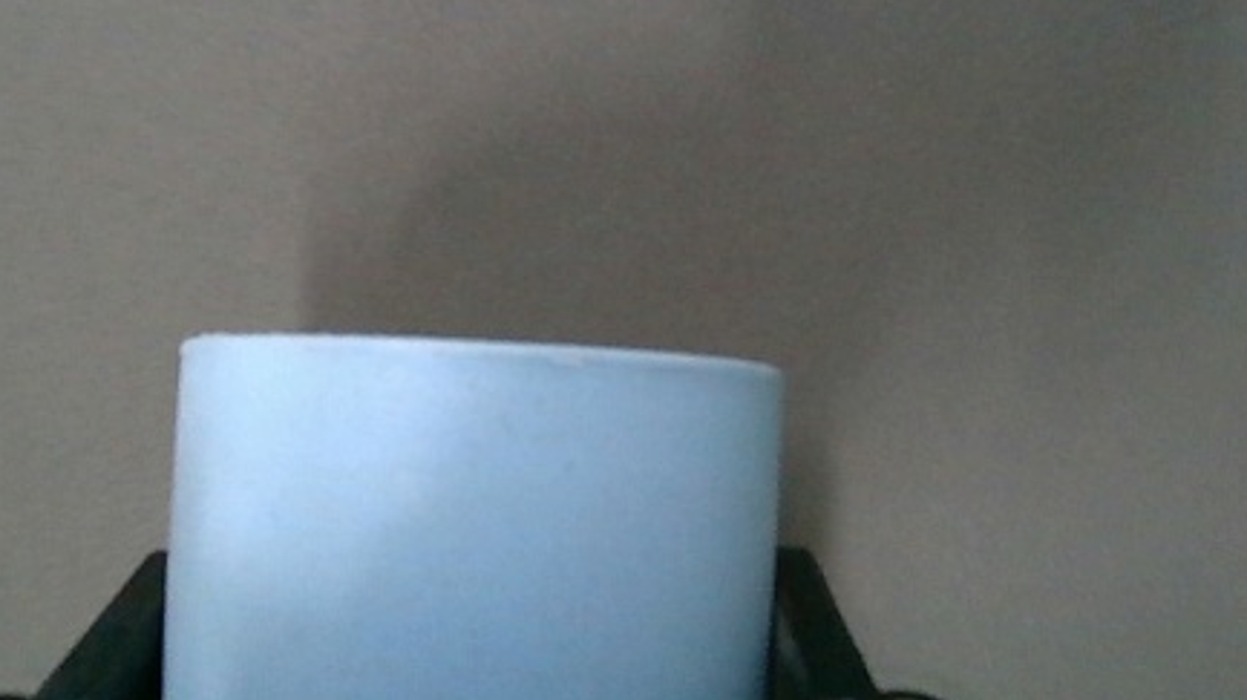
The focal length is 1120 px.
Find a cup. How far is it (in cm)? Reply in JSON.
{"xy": [470, 574], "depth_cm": 10.2}
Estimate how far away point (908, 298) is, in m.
0.194
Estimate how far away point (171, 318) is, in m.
0.199
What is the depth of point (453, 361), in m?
0.103
